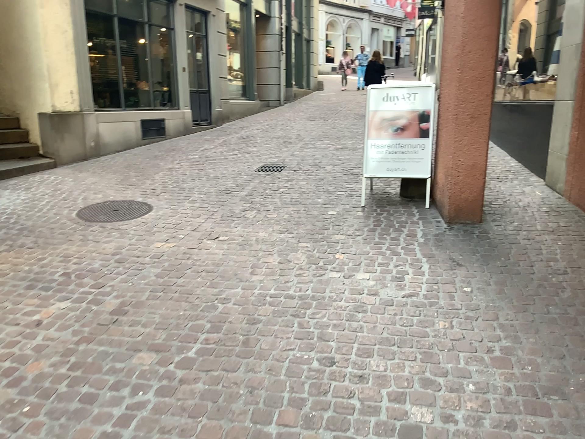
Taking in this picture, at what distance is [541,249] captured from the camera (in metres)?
3.55

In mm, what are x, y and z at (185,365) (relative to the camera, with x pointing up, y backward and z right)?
(-720, -2400, -505)

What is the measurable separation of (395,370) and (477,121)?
94.5 inches

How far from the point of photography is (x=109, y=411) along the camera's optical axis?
211 centimetres

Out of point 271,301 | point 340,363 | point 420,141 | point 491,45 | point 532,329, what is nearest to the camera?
point 340,363

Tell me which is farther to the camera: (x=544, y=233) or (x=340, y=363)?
(x=544, y=233)

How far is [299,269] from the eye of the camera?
3.46 metres

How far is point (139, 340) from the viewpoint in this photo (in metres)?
2.65

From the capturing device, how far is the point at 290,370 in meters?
2.32

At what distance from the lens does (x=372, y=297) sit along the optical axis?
2.99m

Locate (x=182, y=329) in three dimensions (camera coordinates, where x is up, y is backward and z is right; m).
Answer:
(-0.62, -2.74, -0.59)

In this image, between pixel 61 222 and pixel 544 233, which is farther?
pixel 61 222

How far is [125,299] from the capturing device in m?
3.13

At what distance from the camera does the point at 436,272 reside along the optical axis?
129 inches

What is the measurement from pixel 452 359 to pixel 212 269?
182 cm

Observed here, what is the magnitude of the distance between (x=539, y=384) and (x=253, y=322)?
1.45 metres

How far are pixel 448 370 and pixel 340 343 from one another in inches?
21.3

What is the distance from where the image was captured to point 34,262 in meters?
3.75

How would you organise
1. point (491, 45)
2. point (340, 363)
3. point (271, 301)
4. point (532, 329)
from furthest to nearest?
1. point (491, 45)
2. point (271, 301)
3. point (532, 329)
4. point (340, 363)

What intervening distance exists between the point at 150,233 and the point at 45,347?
1.83m

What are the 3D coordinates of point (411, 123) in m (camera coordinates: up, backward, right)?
(0.91, -4.59, 1.17)

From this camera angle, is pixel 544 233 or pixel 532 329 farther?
pixel 544 233

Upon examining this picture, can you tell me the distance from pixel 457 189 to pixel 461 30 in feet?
4.09
